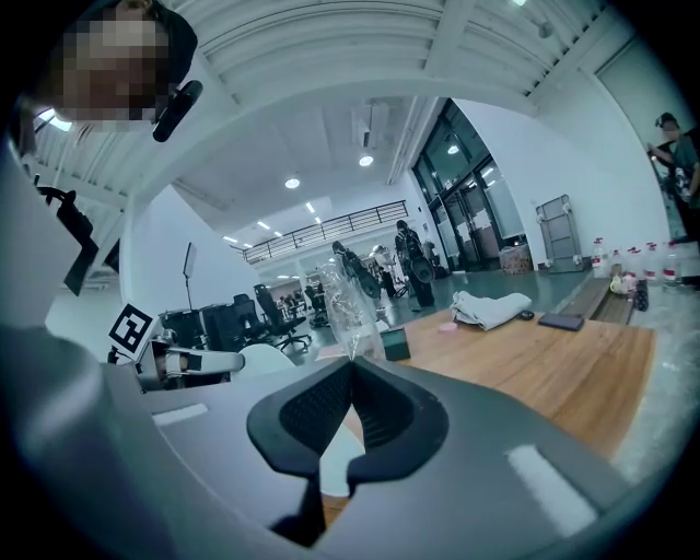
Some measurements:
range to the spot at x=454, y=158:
3.46 metres
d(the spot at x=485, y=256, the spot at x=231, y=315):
5.87 metres
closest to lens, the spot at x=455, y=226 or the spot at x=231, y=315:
the spot at x=231, y=315
